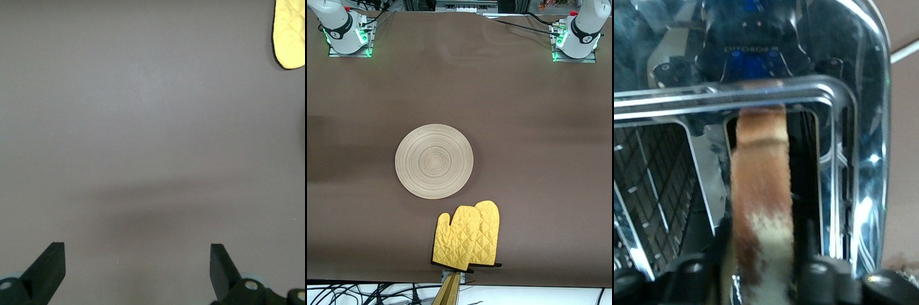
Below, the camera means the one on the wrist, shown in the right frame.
Query: Determine how far the end effector tips are from the bread at x=761, y=200. I need it in centimeters. Tell me briefly.
Result: The fingertips are 5.2 cm from the bread at x=761, y=200.
